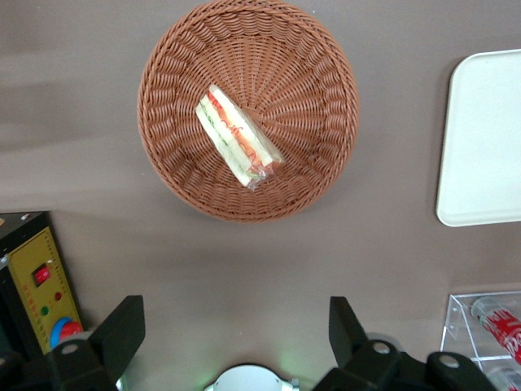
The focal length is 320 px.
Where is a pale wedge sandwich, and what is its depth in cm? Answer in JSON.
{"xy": [238, 138], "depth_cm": 38.4}
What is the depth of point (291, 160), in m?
0.479
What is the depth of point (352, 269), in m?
0.565
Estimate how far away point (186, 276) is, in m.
0.568
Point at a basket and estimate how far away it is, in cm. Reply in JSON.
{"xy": [326, 123], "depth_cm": 45.7}
